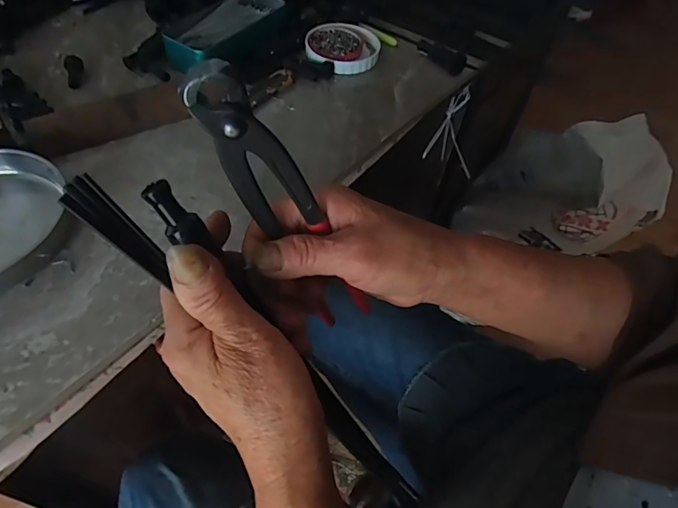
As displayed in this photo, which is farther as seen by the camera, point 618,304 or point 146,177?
point 146,177

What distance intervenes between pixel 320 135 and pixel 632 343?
0.33 meters

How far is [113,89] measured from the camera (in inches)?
19.29

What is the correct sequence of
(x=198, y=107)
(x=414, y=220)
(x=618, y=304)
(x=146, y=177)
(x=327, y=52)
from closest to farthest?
(x=198, y=107) < (x=414, y=220) < (x=618, y=304) < (x=146, y=177) < (x=327, y=52)

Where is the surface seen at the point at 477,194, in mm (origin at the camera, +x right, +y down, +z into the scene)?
(344, -149, 1140)

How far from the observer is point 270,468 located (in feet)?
0.69

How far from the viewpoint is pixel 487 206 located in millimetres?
1038

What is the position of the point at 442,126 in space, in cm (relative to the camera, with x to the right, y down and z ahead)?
(19.0, -23.4, 83.8)

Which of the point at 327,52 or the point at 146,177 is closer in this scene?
the point at 146,177

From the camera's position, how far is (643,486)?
0.21 metres

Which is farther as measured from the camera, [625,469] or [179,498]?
[179,498]

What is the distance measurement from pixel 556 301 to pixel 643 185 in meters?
0.70

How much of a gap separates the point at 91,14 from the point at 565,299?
657 mm

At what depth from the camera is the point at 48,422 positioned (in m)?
0.30

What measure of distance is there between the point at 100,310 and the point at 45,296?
0.149 ft

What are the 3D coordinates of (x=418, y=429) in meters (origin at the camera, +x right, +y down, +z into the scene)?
(0.087, 0.192, 0.499)

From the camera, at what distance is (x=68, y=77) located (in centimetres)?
50.0

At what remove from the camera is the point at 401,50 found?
588mm

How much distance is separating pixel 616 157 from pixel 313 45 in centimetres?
55.3

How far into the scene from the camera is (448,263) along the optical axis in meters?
0.26

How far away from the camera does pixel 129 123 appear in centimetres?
45.3

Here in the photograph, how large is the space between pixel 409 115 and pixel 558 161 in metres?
0.64

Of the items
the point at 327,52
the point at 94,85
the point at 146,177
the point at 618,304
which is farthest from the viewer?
the point at 327,52
